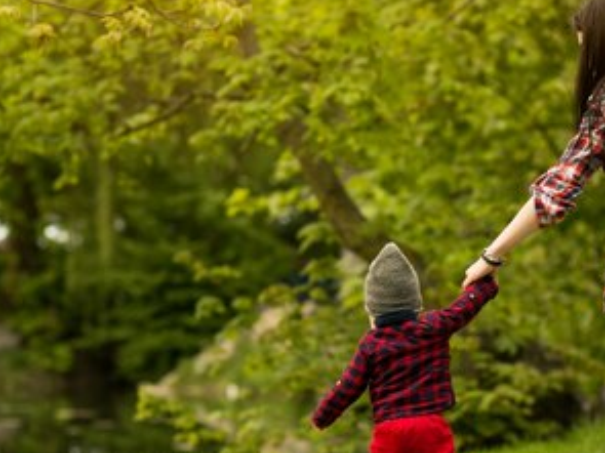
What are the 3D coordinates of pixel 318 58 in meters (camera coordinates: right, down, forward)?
(0.12, -1.21, 10.39)

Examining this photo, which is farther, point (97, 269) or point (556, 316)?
point (97, 269)

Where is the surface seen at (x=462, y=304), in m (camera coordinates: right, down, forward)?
(0.56, 0.27, 5.11)

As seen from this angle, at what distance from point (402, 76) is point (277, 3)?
1.19 metres

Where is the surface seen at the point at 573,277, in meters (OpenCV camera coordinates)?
(2.27, 0.43, 12.19)

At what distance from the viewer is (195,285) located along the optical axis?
34.2 metres

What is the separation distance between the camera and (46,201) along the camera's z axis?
3431 cm

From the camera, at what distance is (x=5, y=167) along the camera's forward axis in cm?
1285

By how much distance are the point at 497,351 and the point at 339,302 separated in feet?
4.72

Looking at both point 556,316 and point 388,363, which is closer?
point 388,363

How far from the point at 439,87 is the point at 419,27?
1.61 feet

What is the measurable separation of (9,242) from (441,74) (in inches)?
1057

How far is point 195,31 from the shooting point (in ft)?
29.1

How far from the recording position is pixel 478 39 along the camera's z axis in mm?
11901

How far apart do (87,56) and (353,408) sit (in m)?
3.51

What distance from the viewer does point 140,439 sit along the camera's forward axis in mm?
20318

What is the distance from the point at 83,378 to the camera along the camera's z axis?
33290mm

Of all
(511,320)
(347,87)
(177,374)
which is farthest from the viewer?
(177,374)

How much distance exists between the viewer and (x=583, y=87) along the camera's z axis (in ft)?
16.9

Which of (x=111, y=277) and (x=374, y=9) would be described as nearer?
(x=374, y=9)

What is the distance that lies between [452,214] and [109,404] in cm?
1685

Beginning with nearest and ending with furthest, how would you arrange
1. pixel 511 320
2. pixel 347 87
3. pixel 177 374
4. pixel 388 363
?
pixel 388 363, pixel 347 87, pixel 511 320, pixel 177 374

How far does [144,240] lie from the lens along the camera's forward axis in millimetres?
34460
